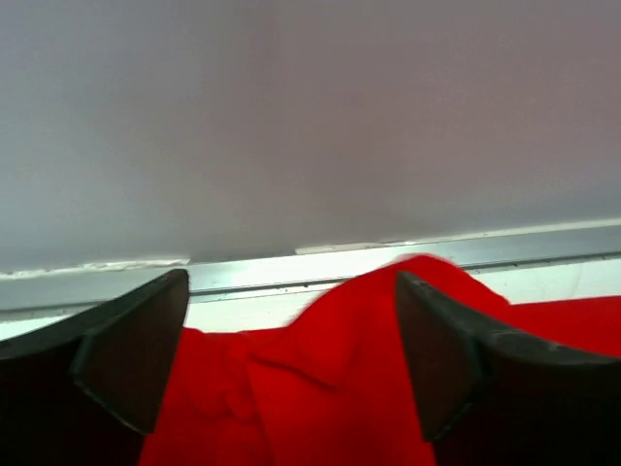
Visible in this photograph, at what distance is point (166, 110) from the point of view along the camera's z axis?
0.16 metres

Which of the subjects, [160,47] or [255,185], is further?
[255,185]

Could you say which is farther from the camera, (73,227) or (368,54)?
(73,227)

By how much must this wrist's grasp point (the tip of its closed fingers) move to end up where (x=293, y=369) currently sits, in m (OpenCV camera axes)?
(0.000, 0.055, 0.058)

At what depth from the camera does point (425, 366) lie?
11.1cm

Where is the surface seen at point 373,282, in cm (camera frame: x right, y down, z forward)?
(4.3, 2.8, 23.6)

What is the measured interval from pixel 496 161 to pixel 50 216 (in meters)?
0.25

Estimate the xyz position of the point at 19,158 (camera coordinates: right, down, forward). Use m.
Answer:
(-0.132, -0.036, 0.176)

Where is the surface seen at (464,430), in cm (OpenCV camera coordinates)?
(3.6, 4.3, 8.4)

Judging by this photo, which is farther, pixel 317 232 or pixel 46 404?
pixel 317 232

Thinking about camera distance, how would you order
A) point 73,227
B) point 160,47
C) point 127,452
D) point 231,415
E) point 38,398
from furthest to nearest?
point 73,227, point 231,415, point 160,47, point 127,452, point 38,398

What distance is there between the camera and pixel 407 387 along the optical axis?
0.676 ft

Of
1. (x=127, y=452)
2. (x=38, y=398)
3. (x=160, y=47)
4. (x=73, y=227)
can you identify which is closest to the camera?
(x=38, y=398)

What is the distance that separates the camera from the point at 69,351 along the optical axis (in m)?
0.08

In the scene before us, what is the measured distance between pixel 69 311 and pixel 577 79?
0.31 metres

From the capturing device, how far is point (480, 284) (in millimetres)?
235

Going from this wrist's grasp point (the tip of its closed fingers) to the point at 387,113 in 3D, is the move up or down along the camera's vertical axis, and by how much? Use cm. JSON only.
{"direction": "up", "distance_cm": 7.3}

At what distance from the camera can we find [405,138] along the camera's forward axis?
0.616 feet

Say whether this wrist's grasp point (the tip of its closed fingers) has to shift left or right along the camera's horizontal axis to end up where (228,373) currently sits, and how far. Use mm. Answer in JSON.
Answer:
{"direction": "left", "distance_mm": 34}

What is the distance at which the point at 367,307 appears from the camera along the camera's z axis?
22.7 centimetres

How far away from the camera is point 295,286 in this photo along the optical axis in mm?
256

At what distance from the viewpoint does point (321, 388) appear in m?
0.20

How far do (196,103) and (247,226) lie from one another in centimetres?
9.6

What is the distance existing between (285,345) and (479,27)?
0.572 ft

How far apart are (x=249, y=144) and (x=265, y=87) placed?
0.03 meters

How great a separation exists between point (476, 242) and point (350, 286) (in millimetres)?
110

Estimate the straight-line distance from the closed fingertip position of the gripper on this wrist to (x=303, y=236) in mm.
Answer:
112
